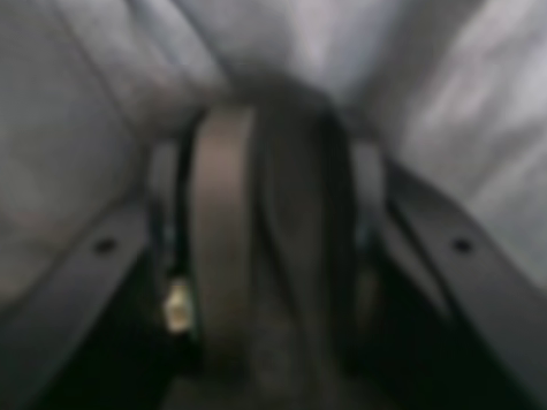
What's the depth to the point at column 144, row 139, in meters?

0.110 m

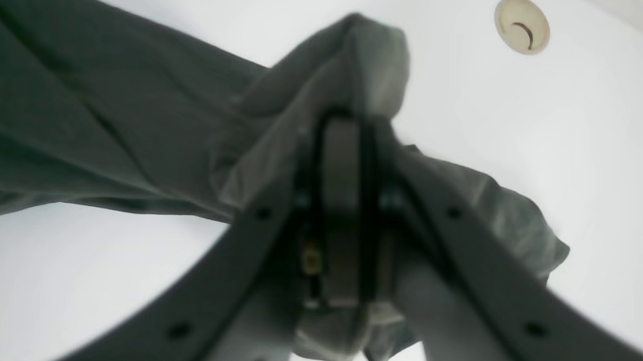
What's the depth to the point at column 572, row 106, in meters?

0.475 m

